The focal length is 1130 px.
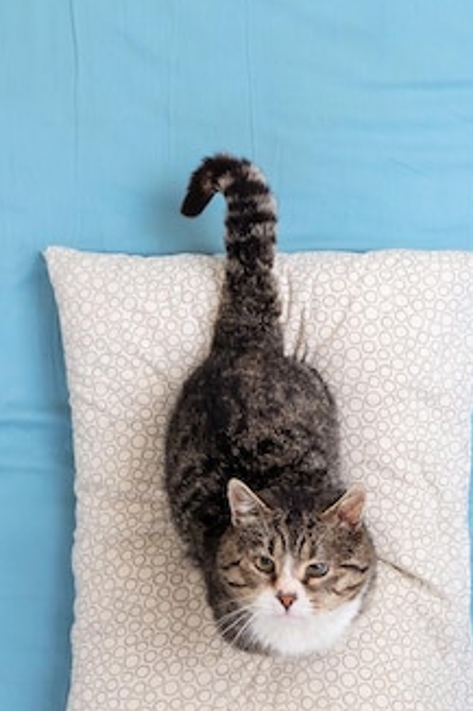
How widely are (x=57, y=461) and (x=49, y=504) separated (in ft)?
0.22

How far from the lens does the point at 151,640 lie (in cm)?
156

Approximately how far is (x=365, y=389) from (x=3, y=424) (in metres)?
0.58

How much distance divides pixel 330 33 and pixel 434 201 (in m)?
0.32

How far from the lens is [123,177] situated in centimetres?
184

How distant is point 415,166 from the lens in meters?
1.78

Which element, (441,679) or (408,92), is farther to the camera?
(408,92)

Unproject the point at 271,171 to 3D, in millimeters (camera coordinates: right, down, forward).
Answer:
(56, -290, 1805)

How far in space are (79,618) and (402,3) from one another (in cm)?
108

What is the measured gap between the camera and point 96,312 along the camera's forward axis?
1.67 meters

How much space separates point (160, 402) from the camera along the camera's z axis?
5.41ft

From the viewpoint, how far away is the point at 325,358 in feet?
5.34

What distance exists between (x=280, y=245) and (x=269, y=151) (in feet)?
0.51

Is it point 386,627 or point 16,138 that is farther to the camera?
point 16,138

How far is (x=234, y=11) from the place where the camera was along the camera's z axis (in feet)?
6.09

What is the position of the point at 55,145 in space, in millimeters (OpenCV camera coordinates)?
(-291, -338, 1857)

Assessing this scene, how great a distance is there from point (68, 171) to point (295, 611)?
85 centimetres

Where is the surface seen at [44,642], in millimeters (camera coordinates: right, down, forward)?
(-290, 434, 1708)

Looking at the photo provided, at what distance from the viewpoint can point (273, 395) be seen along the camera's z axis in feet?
5.00

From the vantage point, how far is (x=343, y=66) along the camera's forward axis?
1.82m

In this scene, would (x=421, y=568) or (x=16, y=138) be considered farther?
(x=16, y=138)
